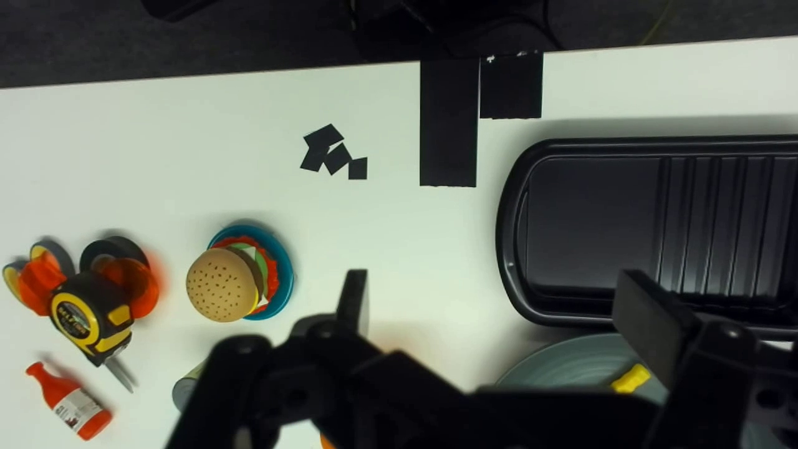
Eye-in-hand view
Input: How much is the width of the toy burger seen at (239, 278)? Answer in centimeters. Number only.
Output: 9.3
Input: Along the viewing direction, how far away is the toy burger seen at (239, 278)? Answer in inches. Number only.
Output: 15.8
